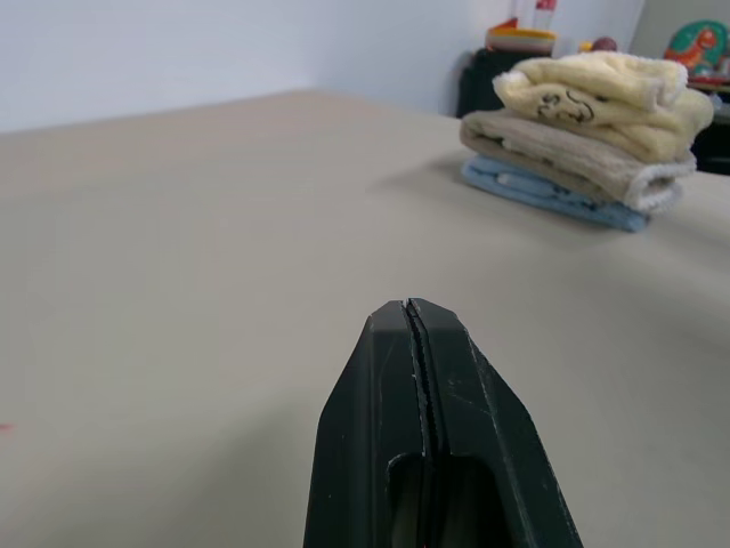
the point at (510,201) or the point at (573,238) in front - the point at (573,238)
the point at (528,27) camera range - 127.8 cm
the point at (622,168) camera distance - 33.1 cm
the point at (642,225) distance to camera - 37.4 cm
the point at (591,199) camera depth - 37.1 cm
